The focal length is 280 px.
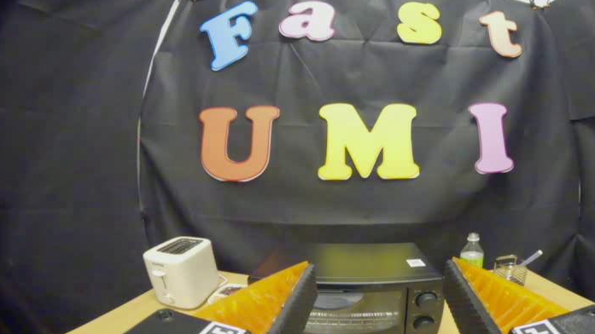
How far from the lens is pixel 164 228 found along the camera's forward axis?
103.2 cm

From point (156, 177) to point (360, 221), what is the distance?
2.675ft

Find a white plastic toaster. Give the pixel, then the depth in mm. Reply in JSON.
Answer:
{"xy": [181, 269], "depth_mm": 575}

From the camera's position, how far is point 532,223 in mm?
756

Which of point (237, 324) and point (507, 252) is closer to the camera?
point (237, 324)

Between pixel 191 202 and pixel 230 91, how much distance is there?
0.50 m

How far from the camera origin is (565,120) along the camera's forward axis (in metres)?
0.73

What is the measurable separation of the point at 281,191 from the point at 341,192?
0.681ft

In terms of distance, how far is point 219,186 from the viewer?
1.00 metres

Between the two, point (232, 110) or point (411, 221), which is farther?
point (232, 110)

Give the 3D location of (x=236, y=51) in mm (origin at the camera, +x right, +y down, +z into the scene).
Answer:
(-288, -537, 1061)

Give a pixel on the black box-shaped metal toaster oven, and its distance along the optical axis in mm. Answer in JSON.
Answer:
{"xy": [374, 294], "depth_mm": 393}

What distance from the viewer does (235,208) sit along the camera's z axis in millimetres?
980

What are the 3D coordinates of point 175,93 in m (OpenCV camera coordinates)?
(-0.532, -0.336, 1.053)

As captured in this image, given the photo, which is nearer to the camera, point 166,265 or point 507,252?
point 166,265

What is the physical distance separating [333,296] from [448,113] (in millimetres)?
831

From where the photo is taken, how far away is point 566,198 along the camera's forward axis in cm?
70.7

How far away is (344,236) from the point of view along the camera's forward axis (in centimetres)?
90.1

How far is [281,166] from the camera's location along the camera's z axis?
0.97m
